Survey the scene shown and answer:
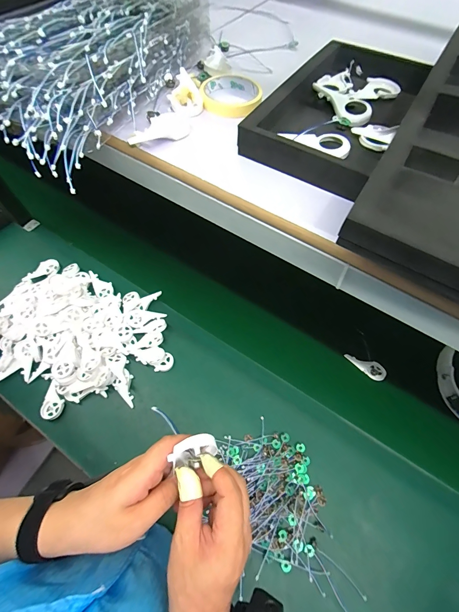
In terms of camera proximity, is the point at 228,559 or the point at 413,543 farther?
the point at 413,543

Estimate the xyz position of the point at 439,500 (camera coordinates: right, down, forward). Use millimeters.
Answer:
(418, 387, 583)

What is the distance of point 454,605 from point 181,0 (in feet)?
3.68

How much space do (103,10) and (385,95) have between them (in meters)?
0.41

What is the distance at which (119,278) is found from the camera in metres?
0.82

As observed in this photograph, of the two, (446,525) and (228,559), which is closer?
(228,559)

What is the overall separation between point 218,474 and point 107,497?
10.3 cm

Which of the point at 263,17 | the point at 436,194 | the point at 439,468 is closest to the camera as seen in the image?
the point at 436,194

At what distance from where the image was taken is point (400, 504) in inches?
22.74

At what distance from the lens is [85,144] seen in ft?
1.13

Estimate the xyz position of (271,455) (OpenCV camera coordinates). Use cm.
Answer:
(8.5, 30.4, 59.5)

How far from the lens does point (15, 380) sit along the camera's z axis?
2.180 feet

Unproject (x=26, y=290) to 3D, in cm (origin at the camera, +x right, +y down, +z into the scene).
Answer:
(-52.1, -4.1, 75.4)

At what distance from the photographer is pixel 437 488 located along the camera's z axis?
1.945 ft

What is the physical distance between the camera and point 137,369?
687 mm

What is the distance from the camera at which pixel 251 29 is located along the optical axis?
0.57m

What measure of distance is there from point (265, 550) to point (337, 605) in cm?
15.0

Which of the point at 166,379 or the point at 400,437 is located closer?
the point at 166,379

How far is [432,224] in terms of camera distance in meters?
0.25

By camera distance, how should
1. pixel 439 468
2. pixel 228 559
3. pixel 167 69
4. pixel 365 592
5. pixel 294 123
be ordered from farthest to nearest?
pixel 439 468, pixel 365 592, pixel 167 69, pixel 294 123, pixel 228 559

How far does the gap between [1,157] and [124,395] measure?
961 millimetres

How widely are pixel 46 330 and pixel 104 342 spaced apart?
0.14 m

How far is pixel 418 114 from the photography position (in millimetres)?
299
